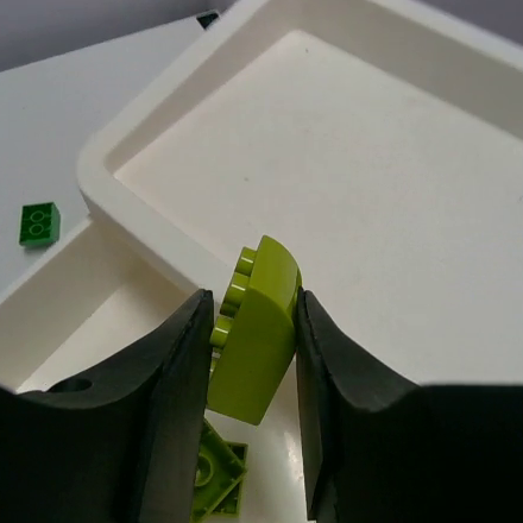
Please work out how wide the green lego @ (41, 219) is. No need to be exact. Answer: About 4 centimetres
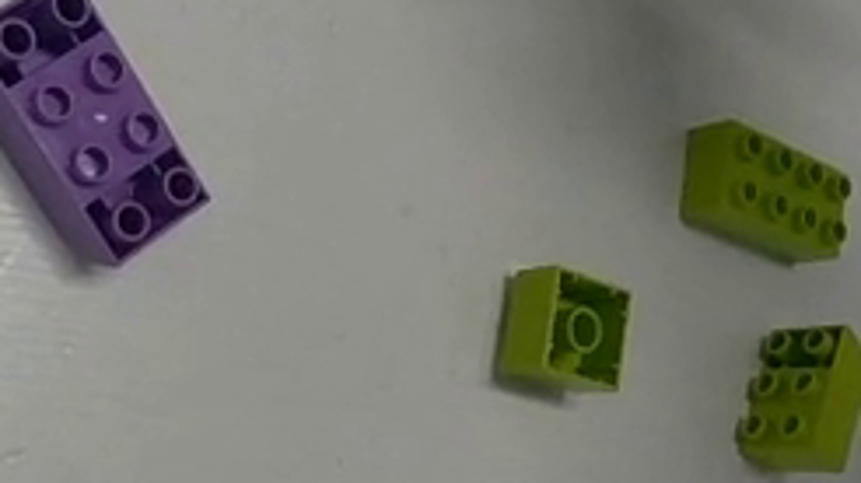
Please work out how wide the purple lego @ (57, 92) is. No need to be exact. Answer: About 3 centimetres
